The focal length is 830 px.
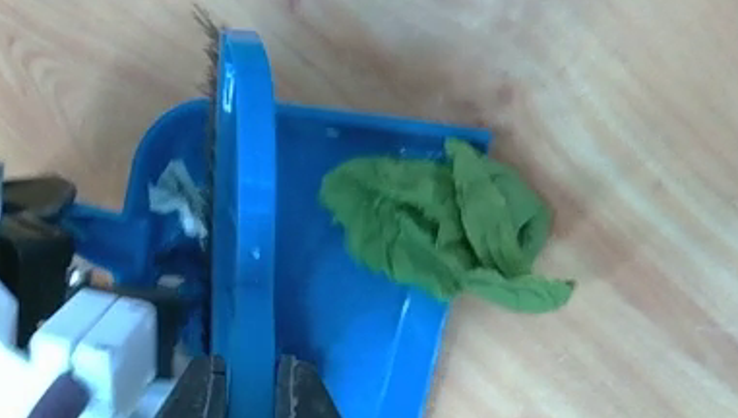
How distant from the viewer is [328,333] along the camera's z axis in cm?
28.2

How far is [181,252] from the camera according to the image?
28.2 centimetres

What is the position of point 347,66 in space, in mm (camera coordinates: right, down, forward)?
(-8, -48, 288)

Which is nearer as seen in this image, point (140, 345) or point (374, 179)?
point (140, 345)

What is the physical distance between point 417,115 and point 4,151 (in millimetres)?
176

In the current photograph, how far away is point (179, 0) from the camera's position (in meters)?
0.301

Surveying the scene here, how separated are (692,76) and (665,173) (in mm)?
29

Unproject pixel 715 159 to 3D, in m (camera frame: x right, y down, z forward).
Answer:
(0.100, -0.014, 0.262)

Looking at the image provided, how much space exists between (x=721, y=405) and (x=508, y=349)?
6.6cm

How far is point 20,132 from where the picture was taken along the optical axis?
1.088 feet

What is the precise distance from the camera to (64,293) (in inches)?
8.07

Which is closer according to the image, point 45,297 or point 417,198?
point 45,297

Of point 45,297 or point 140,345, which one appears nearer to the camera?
point 140,345

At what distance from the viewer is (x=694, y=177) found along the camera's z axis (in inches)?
10.42

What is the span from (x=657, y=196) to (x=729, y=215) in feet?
0.067

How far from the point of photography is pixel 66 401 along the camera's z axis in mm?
125

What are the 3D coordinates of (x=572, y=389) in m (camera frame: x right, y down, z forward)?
(0.067, 0.061, 0.286)

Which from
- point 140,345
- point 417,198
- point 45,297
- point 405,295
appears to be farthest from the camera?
point 405,295

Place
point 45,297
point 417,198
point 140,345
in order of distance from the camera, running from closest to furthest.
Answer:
point 140,345 < point 45,297 < point 417,198

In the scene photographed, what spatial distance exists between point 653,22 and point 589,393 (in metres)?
0.118

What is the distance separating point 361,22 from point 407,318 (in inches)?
3.93

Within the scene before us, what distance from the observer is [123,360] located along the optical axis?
0.132 meters

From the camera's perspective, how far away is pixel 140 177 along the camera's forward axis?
0.277m
